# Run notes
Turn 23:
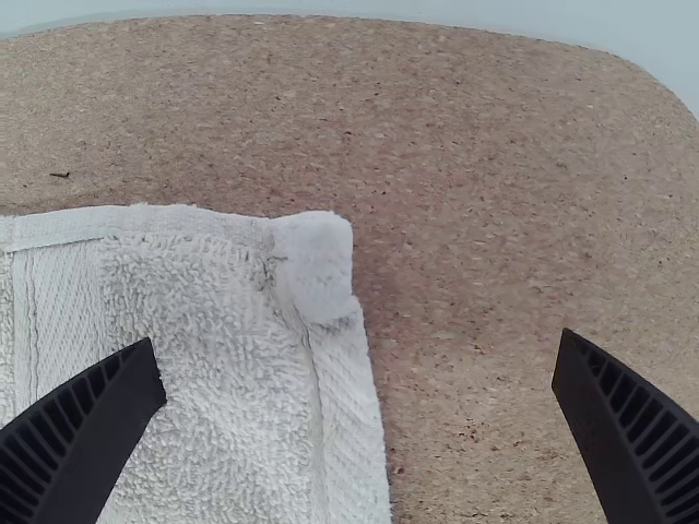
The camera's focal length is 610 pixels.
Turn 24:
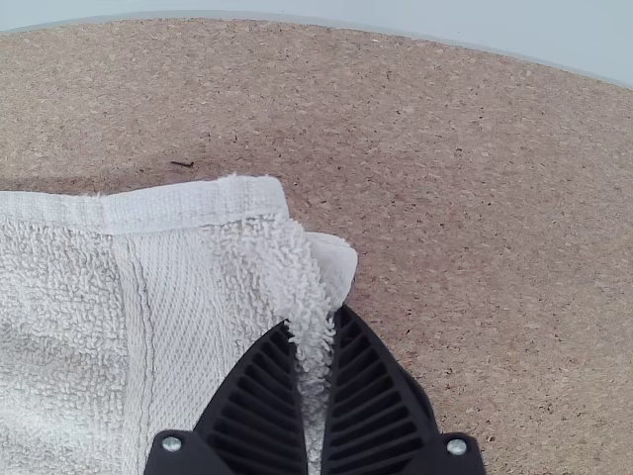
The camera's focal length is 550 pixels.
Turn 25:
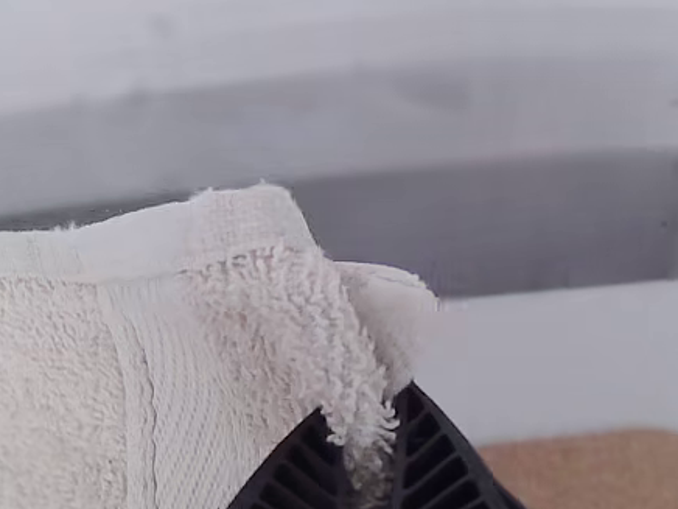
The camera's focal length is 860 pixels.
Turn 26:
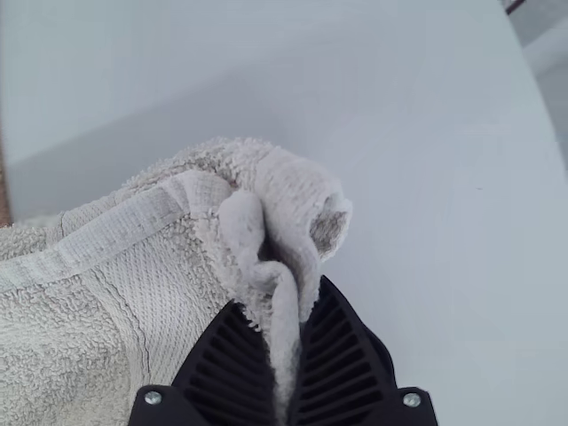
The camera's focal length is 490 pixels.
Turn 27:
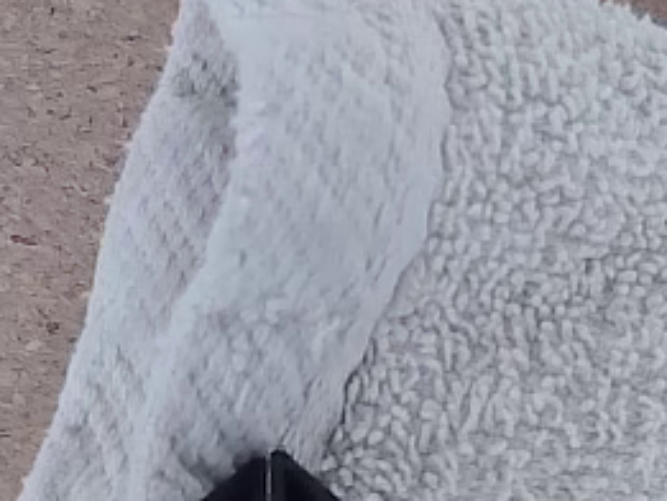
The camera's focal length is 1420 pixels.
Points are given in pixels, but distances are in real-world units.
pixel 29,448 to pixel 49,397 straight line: 7 millimetres.
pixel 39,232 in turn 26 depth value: 126 millimetres.
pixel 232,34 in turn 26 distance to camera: 142 millimetres.
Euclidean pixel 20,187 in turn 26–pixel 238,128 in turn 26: 74 millimetres.
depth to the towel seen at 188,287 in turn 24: 125 millimetres.
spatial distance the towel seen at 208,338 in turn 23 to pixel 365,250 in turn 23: 39 millimetres.
